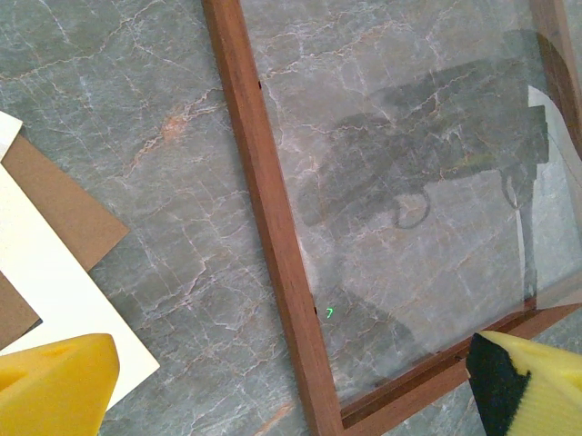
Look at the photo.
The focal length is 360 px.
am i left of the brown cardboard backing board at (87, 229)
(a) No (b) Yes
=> (a) No
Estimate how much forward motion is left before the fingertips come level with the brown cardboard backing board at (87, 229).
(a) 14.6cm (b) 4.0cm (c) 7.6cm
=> (c) 7.6cm
